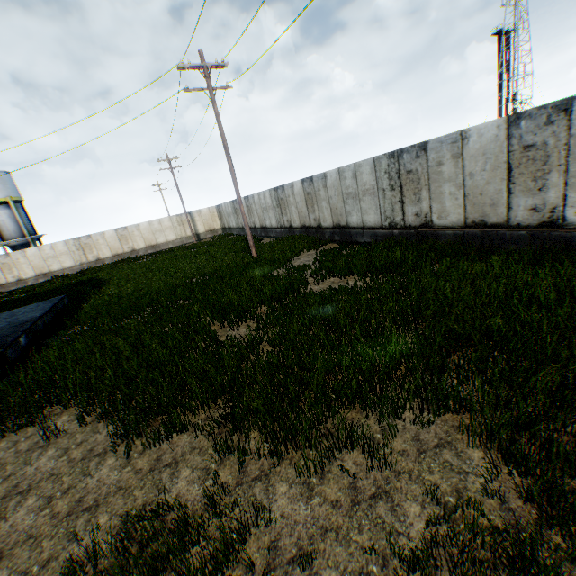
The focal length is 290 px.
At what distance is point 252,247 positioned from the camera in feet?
51.1

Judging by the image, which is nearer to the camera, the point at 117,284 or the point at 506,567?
the point at 506,567

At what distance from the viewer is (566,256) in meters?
6.59

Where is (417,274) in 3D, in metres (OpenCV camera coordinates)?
(3.75, -0.41, 8.37)

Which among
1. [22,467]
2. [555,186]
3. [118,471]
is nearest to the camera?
[118,471]

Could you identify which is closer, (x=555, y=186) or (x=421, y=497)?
(x=421, y=497)

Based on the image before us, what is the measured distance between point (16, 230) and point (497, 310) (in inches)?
1822

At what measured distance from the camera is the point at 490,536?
7.76 ft

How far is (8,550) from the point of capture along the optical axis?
340 cm

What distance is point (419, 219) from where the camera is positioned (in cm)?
1078

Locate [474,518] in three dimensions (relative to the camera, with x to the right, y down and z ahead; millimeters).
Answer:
(1735, 2145, 2676)

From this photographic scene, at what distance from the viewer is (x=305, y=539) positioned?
2.82m

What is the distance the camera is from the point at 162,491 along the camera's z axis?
3680 millimetres

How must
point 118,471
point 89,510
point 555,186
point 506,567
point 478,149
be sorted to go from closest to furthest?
point 506,567 → point 89,510 → point 118,471 → point 555,186 → point 478,149

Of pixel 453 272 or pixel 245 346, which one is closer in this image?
pixel 245 346

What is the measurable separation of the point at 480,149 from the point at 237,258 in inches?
468

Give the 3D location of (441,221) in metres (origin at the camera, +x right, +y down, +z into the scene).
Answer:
(5.35, -2.31, 10.05)

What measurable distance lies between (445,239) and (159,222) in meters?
33.0

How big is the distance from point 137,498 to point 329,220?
568 inches

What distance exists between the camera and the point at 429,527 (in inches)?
106

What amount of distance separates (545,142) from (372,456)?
27.6 ft

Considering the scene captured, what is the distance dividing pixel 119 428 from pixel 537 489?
5.80m

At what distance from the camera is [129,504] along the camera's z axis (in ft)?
11.9
